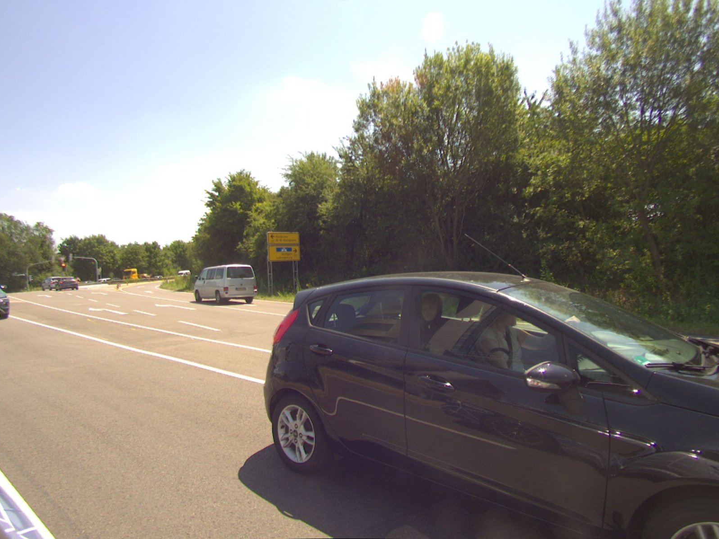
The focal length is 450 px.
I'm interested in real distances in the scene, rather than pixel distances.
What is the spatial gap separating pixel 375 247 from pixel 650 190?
15779mm

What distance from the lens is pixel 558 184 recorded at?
20538mm

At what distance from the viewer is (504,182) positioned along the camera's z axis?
2347 cm

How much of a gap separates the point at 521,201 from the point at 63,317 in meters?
20.0

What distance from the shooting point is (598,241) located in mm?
17837

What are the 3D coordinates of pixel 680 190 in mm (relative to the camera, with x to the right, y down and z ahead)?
(10428, -2504, 14896)

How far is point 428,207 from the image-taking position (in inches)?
974

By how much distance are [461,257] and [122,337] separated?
16.6 m

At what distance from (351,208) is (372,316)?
783 inches

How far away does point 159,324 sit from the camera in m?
13.1

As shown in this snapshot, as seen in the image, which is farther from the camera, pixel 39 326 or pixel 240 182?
pixel 240 182

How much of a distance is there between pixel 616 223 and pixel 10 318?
891 inches

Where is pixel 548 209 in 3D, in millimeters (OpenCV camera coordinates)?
(7858, -2434, 18975)

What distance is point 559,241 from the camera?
19.1 m

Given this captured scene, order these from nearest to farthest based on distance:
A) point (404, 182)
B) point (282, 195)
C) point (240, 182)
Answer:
point (404, 182)
point (282, 195)
point (240, 182)

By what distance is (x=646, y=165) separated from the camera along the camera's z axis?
15462 mm

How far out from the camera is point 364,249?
1113 inches

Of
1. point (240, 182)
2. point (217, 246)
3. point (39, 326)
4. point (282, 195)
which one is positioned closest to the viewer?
point (39, 326)

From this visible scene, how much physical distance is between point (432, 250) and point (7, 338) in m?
20.7

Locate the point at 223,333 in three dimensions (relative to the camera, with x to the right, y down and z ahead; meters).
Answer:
(-3.37, 1.53, 10.97)

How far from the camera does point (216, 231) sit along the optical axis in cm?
4502

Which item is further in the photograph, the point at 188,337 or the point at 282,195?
the point at 282,195

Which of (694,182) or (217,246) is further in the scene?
(217,246)
